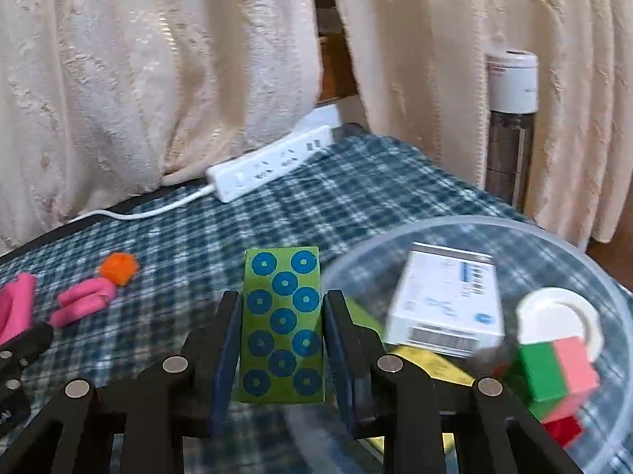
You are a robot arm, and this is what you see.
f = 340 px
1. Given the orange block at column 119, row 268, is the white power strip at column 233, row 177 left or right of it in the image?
right
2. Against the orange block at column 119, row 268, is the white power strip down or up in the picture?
up
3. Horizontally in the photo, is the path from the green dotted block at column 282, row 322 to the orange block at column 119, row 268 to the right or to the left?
left
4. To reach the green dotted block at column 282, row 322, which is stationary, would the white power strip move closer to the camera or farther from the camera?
closer
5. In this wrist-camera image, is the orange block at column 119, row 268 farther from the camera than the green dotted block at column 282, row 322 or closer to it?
farther
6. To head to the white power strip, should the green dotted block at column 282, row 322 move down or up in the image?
up
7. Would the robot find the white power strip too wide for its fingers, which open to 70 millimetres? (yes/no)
No
